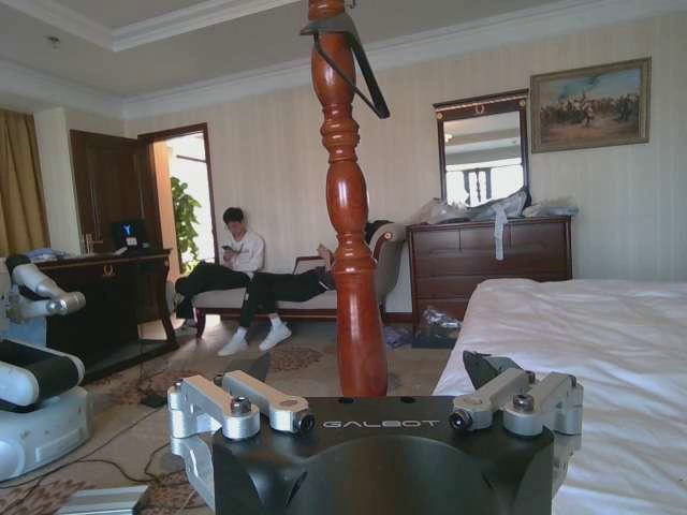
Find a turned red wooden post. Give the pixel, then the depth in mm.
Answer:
(350, 216), 782 mm

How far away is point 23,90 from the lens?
3683mm

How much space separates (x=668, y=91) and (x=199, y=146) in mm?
4289

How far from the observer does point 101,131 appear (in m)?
4.42

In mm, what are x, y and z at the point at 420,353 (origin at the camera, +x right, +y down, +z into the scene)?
(511, 626, 2905)

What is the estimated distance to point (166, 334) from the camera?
334.9cm

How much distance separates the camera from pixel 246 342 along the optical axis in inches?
132.55

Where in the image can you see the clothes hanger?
(350, 60)

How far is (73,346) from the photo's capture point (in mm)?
2712

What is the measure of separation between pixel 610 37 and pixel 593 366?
3.40 meters

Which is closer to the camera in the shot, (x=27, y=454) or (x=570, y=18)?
(x=27, y=454)

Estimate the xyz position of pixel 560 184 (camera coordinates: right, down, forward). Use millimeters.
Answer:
(1701, -621, 3332)

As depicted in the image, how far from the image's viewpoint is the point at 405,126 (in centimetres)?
369.5

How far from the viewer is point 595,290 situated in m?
1.46

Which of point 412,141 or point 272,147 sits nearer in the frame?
point 412,141

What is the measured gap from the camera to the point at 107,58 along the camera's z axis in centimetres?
359.8

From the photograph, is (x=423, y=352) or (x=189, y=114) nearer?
(x=423, y=352)

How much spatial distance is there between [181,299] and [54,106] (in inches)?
90.74

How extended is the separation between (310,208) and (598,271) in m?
2.51
